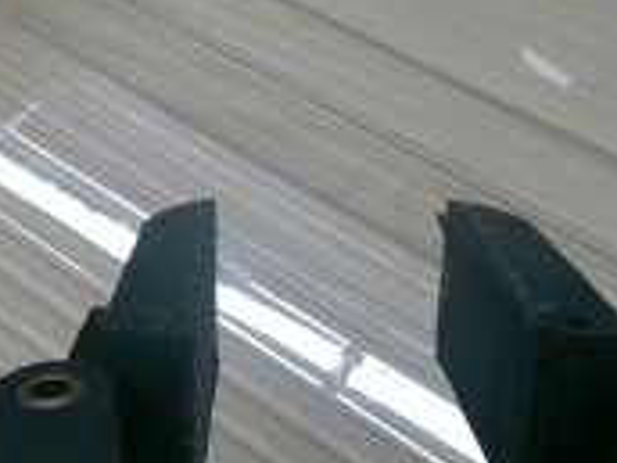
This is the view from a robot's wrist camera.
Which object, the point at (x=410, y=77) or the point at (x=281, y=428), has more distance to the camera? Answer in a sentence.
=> The point at (x=410, y=77) lies farther out.
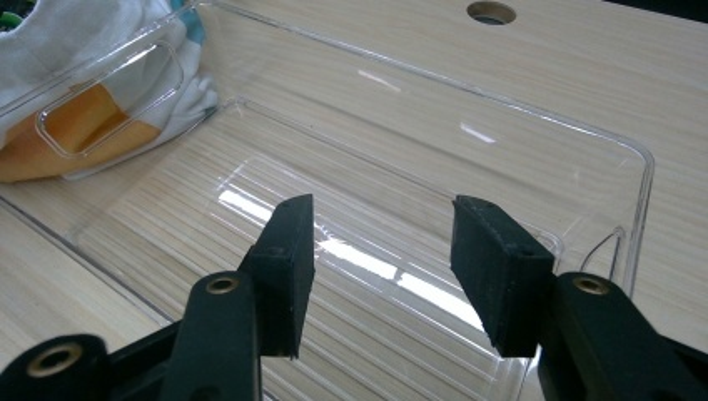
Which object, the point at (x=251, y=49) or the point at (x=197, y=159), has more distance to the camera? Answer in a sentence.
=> The point at (x=251, y=49) lies farther out.
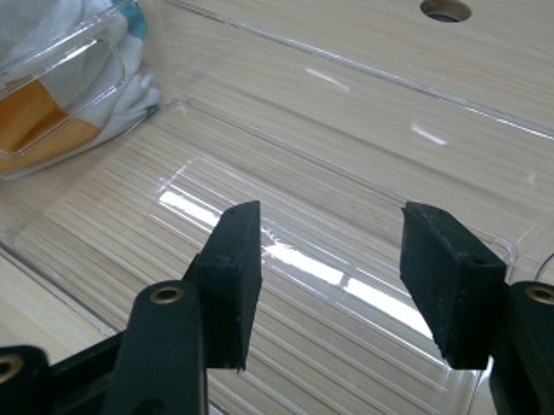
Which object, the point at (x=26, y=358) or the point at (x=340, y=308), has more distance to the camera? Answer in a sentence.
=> The point at (x=340, y=308) lies farther out.
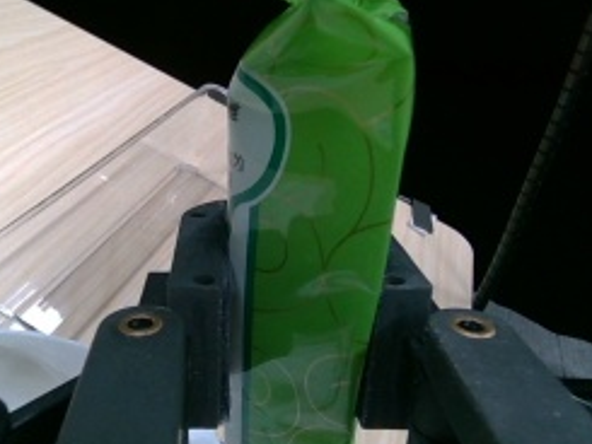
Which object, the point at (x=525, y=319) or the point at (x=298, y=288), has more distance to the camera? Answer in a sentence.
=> The point at (x=525, y=319) lies farther out.
